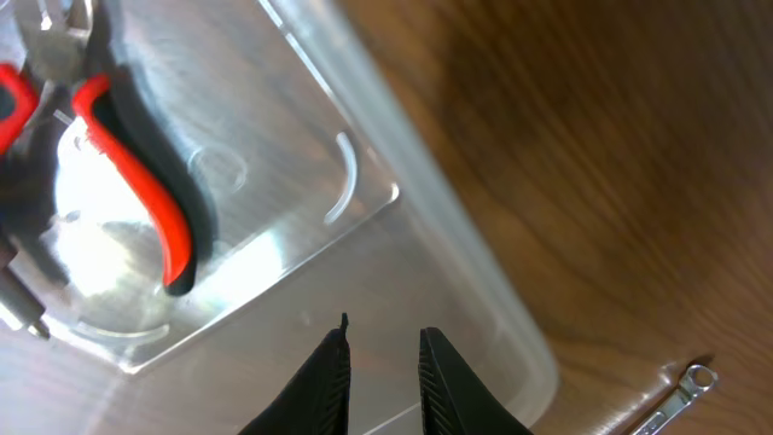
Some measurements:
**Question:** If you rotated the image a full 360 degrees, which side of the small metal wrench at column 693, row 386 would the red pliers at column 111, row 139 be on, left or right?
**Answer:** Left

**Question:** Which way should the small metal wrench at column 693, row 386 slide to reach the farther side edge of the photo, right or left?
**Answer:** Left

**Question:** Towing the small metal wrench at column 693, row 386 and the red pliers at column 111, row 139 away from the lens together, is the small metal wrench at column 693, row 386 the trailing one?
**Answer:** No

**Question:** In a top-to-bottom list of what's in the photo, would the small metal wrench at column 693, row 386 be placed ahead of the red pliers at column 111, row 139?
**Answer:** No

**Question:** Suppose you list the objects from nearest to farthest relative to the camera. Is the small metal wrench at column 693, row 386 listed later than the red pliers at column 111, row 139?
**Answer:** Yes

